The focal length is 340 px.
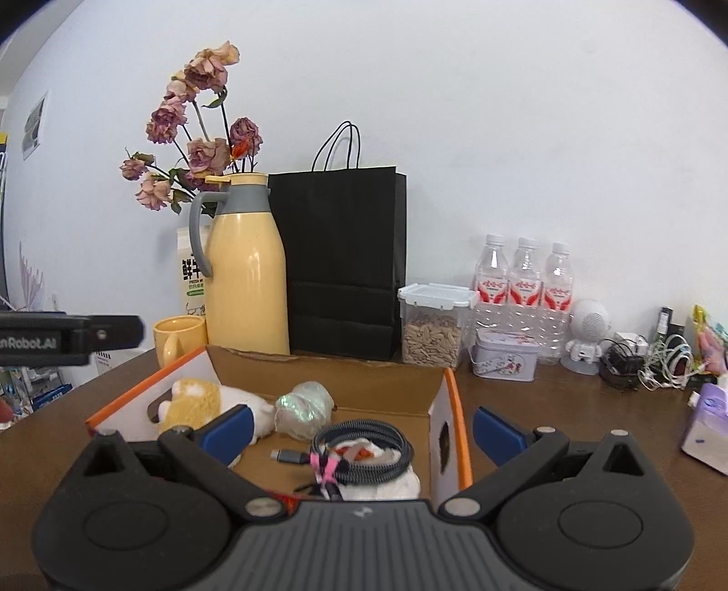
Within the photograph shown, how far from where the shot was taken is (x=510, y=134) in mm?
512

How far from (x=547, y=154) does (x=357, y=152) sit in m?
0.369

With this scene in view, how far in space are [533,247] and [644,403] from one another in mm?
342

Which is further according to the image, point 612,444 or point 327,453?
point 327,453

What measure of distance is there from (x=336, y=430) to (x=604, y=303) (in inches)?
22.53

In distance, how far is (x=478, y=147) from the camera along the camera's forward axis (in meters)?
0.538

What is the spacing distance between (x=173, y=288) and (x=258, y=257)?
20.48 inches

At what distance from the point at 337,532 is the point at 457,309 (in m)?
0.480

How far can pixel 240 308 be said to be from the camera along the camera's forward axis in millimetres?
482

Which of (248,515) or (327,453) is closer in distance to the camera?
(248,515)

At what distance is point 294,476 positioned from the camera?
301 mm

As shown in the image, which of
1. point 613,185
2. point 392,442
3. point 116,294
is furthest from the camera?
point 116,294

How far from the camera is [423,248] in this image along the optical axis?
625 millimetres

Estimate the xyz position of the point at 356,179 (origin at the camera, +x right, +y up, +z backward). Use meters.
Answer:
(-0.013, 0.243, -0.515)

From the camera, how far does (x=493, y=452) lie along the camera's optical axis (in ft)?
0.360

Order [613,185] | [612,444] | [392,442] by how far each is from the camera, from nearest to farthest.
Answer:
[612,444]
[392,442]
[613,185]

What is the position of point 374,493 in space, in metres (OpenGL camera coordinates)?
(0.008, -0.124, -0.232)

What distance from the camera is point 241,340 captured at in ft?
1.626

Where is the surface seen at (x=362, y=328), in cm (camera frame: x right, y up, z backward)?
(-0.3, -0.1, -57.9)

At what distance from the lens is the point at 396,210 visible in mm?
512

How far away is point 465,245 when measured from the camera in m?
0.601

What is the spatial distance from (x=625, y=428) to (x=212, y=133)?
1.012 meters

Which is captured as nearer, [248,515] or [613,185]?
[248,515]
